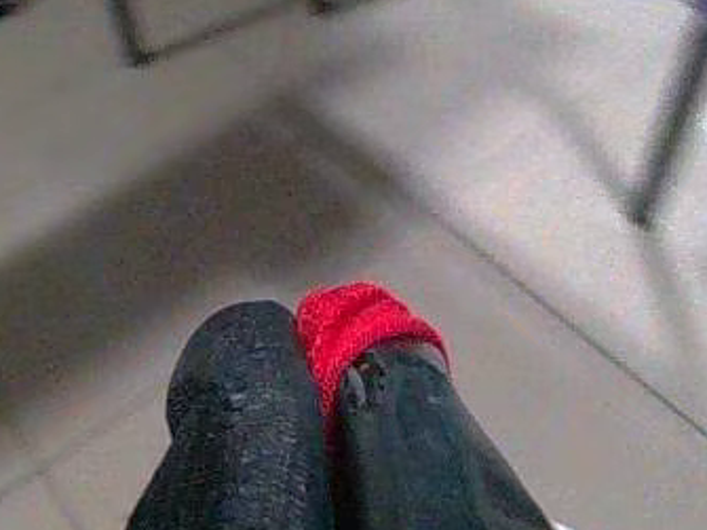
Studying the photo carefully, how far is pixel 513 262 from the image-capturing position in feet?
3.474

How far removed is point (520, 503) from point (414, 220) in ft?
3.389

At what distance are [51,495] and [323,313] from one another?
2.864 ft

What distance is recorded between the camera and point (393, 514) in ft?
0.208

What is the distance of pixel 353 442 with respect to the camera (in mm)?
72

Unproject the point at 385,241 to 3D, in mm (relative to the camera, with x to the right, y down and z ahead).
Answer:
(36, -28, 1077)

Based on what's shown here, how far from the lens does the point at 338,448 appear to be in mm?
74

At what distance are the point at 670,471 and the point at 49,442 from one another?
64.8 cm

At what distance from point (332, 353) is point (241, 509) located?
0.024 metres

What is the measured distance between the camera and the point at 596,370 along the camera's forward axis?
0.975 metres

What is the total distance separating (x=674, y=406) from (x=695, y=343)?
0.280 ft

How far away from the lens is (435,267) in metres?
1.056

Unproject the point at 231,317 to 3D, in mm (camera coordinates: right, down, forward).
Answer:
(-12, 5, 84)

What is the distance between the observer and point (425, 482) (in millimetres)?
65

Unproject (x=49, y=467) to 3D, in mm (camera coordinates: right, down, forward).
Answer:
(-325, 218, 885)

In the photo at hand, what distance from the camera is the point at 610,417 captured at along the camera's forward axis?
943 mm

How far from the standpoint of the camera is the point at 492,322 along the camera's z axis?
3.316ft
